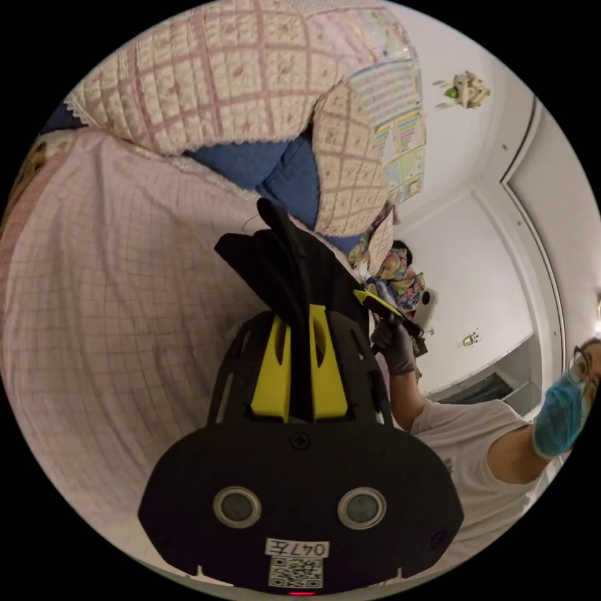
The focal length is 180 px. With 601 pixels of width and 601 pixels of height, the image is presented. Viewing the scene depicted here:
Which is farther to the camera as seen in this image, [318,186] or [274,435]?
[318,186]

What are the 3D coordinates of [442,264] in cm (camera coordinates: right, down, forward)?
(239.0, -69.3, 236.9)

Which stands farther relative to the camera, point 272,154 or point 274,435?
point 272,154

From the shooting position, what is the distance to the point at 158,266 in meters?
0.217

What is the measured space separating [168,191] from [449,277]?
3.497 meters

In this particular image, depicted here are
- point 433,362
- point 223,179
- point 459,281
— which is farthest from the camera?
point 433,362

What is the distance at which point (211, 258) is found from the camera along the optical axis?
0.317 meters

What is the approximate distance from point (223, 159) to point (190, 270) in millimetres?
418

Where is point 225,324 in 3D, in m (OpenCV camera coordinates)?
(-0.130, 0.033, 0.282)

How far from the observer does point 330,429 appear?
50 millimetres

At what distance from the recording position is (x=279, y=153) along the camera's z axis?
519mm

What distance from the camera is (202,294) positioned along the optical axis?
0.270 meters

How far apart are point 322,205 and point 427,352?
3.078 m

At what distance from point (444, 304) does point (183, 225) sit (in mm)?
3487

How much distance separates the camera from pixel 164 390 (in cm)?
15.9

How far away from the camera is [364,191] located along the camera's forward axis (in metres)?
0.950

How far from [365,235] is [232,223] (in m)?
1.489

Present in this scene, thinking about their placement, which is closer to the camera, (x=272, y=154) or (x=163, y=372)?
(x=163, y=372)

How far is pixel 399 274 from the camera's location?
247.5cm

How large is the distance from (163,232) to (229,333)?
22.0 centimetres

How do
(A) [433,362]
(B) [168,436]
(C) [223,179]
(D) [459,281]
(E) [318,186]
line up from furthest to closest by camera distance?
(A) [433,362], (D) [459,281], (E) [318,186], (C) [223,179], (B) [168,436]

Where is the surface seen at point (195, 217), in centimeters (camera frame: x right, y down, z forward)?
(-23.0, -19.0, 31.2)

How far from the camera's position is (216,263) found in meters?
0.321
